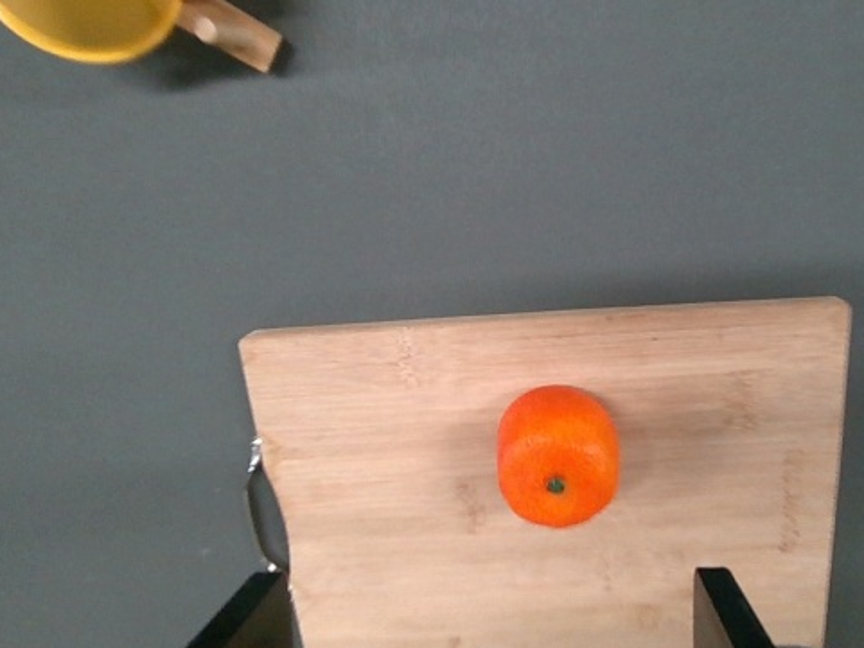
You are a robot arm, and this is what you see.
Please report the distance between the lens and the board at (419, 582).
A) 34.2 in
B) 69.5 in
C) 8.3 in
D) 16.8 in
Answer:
D
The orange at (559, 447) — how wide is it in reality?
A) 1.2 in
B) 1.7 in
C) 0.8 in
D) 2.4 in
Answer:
D
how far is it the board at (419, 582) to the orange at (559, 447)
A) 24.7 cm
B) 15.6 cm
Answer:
B
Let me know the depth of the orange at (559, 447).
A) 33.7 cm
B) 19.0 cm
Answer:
A
